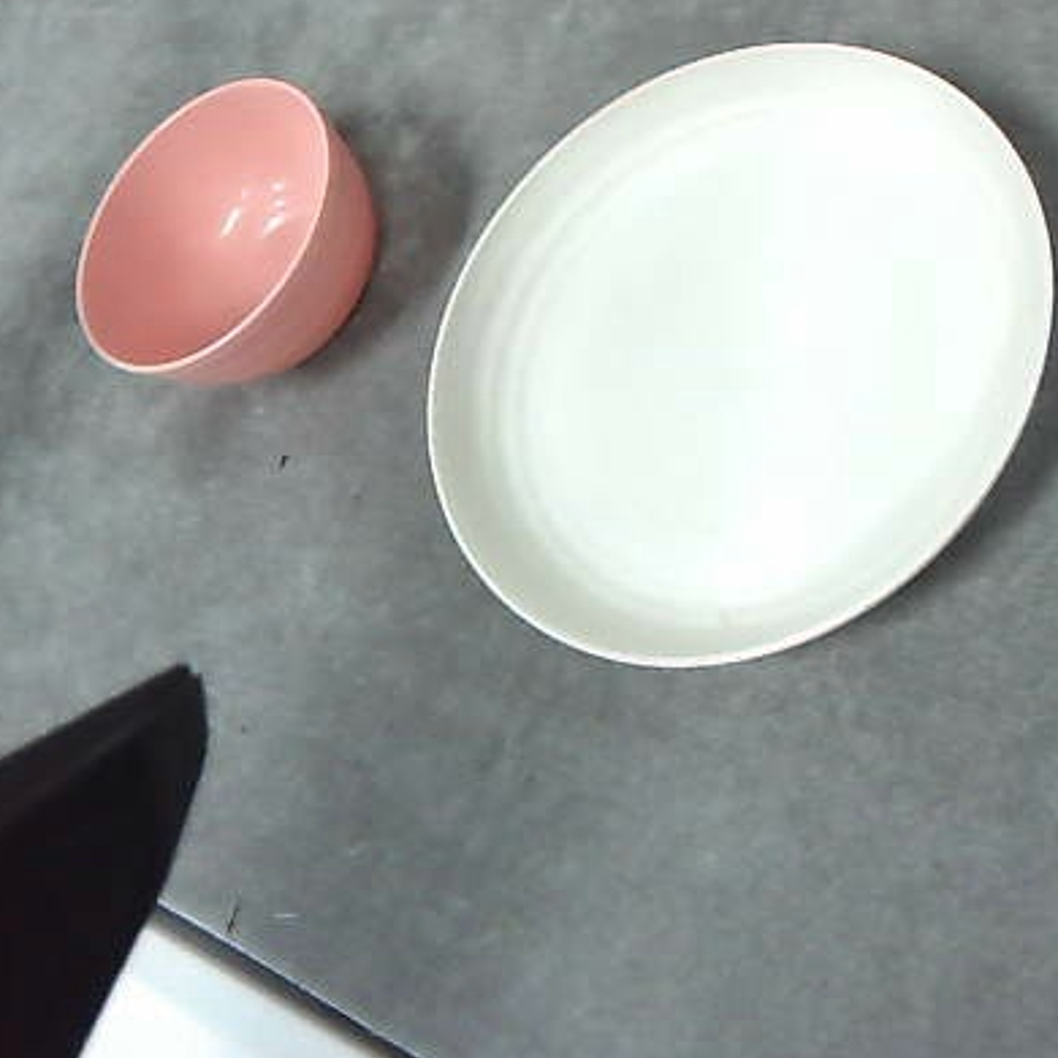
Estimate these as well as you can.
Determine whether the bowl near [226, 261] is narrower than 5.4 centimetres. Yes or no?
no
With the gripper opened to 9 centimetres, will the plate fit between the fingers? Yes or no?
no
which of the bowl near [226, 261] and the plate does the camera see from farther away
the bowl
